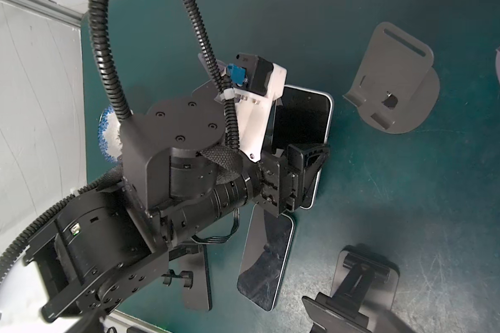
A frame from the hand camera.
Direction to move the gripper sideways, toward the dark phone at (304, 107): right.
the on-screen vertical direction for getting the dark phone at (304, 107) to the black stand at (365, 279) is down
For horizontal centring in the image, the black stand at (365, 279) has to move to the left.
